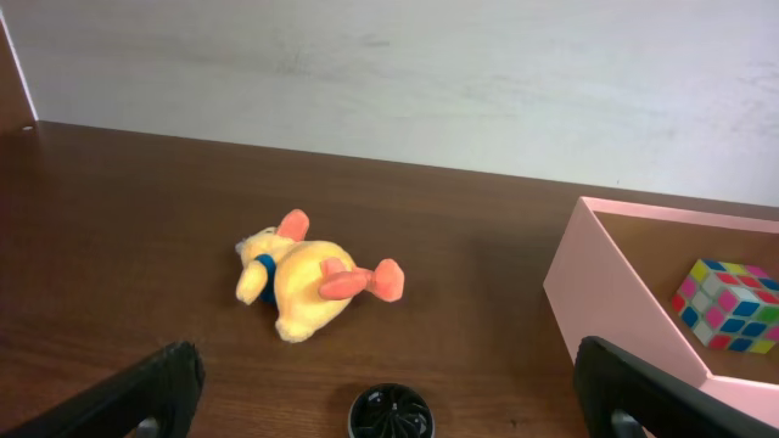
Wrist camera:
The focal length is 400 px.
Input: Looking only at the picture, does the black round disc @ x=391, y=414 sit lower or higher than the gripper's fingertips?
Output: lower
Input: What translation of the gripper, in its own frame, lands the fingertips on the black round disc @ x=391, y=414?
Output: 3 mm right; 139 mm down; 92 mm forward
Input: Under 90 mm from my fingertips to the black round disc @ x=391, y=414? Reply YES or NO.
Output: NO
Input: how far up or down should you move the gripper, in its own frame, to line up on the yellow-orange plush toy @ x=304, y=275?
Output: 95 mm down
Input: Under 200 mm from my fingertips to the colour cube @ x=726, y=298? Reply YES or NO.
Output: NO
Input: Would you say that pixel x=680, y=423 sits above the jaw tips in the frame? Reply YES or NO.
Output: NO
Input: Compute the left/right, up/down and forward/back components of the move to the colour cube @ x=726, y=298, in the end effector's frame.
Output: 284 mm right; 132 mm down; 195 mm forward
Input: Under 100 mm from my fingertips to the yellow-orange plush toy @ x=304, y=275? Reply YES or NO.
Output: NO
